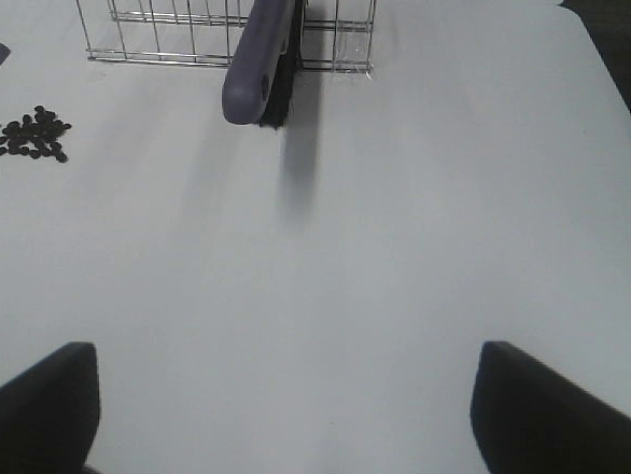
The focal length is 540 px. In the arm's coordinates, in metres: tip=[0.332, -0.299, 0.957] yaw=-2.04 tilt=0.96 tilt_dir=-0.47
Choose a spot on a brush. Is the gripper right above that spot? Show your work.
Brush: at (260, 60)
Spot straight below the gripper: below the image
Gap right in the image ≈ -0.013 m
Gap up in the image ≈ 0.258 m
Image right, in the arm's axes = (cos(yaw), sin(yaw)) = (cos(-2.04), sin(-2.04)) = (-0.452, -0.892)
Image up, in the arm's axes = (-sin(yaw), cos(yaw)) = (0.892, -0.452)
Move = gap right × image right + gap up × image up = -0.013 × (-0.452, -0.892) + 0.258 × (0.892, -0.452) = (0.236, -0.105) m
Goal = tip + move = (0.332, -0.299) + (0.236, -0.105) = (0.568, -0.404) m
Length of the move = √(0.236² + (-0.105)²) = 0.258 m
Lined up (within 0.02 m)? 0.258 ≥ 0.02, so no
